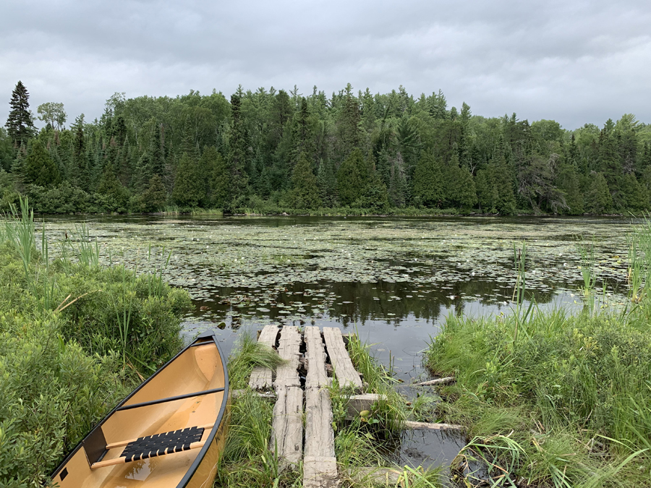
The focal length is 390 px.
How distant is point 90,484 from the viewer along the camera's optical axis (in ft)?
8.01

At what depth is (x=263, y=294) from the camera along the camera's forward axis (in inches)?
311

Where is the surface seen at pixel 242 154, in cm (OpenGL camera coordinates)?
(-1163, 1259, -5447)

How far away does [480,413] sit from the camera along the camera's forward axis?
11.6 ft

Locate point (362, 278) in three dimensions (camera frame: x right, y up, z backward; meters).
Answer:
(0.92, -0.86, -9.55)

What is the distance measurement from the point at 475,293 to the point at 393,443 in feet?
18.4

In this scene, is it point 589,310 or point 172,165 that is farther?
point 172,165

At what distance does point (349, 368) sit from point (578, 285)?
23.6 ft

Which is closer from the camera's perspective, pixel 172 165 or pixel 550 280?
pixel 550 280

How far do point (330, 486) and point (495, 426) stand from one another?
1.57 meters

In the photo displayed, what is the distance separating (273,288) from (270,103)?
68.7 m

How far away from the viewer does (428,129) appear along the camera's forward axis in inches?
2717

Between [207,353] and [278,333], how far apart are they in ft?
5.37

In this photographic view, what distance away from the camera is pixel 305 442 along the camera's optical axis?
294cm

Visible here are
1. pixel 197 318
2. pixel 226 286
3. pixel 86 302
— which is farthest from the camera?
pixel 226 286

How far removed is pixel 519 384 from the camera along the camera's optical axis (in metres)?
3.77

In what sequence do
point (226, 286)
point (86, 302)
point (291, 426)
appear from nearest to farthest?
point (291, 426) < point (86, 302) < point (226, 286)

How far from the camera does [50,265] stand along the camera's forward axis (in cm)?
604

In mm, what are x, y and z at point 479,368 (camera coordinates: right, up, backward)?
(1669, -1344, -4191)

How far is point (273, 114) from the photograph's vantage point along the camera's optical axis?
65.6m

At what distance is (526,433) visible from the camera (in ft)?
10.0

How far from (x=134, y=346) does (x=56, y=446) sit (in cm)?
192

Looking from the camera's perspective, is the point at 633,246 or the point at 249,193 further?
the point at 249,193
